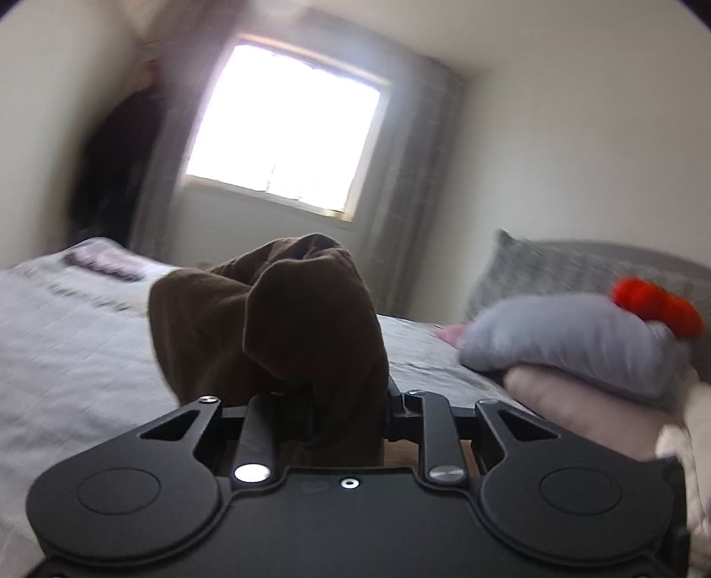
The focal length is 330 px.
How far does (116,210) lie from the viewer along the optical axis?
5.524ft

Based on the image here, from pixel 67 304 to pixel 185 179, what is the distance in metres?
1.77

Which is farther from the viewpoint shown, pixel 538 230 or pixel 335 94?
pixel 335 94

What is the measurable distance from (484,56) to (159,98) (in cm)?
244.2

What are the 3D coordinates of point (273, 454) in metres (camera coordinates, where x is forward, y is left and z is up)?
(0.068, 0.017, -0.035)

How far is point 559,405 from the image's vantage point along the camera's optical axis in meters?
0.69

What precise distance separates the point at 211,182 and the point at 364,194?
116.6 centimetres

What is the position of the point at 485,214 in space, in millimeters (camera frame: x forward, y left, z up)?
(2017, -911, 582)

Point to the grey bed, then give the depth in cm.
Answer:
[67, 347], 39.3 cm

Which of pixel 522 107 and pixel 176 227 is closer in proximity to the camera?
pixel 522 107

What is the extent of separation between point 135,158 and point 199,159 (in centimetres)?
53.8

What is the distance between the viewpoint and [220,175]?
7.207 feet

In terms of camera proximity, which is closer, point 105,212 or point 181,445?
point 181,445

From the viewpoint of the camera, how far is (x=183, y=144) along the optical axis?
1860 millimetres

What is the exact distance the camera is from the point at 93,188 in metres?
1.53

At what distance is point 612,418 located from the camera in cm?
54.1

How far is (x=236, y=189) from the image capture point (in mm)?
2185

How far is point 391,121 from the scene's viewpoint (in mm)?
2376
